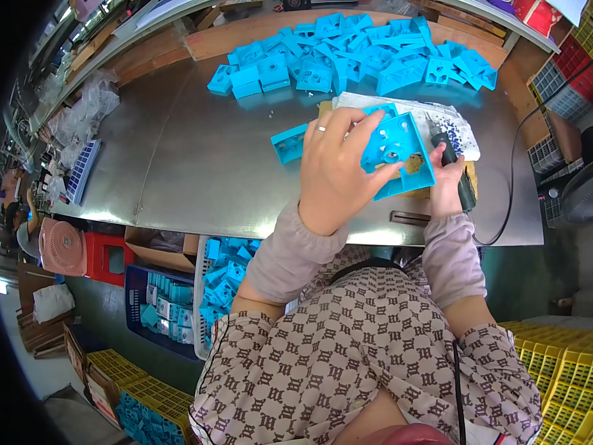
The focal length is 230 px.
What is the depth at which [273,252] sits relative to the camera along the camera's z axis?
0.286 metres

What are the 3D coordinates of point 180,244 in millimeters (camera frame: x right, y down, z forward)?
(-592, 114, 1048)

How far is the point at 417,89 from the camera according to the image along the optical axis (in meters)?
0.535

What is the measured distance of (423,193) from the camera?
0.432 m

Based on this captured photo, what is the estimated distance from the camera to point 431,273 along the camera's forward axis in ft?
1.086

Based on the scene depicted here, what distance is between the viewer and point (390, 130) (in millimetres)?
225

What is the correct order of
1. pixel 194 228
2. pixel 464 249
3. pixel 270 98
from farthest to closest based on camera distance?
1. pixel 270 98
2. pixel 194 228
3. pixel 464 249

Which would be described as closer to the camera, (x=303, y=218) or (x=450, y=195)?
(x=303, y=218)

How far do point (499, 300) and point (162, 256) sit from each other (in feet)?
6.821

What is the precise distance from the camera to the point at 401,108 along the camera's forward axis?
1.486ft

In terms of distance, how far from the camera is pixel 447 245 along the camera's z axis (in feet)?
1.009

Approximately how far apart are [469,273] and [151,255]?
4.876ft

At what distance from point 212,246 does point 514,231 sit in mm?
1074

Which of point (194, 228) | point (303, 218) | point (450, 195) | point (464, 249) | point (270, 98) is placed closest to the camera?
point (303, 218)

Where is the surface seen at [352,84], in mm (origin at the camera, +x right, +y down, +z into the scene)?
(149, -405, 566)

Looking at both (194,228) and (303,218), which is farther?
(194,228)

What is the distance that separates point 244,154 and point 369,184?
0.403 m

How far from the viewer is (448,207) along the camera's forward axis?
0.328 meters

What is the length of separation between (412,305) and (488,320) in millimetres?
144

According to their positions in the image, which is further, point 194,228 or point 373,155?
point 194,228

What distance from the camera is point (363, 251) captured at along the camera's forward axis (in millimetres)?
676

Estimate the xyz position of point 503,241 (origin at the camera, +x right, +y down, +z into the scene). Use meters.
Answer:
(0.491, 0.051, 0.378)

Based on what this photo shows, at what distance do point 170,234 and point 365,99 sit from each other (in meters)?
1.102
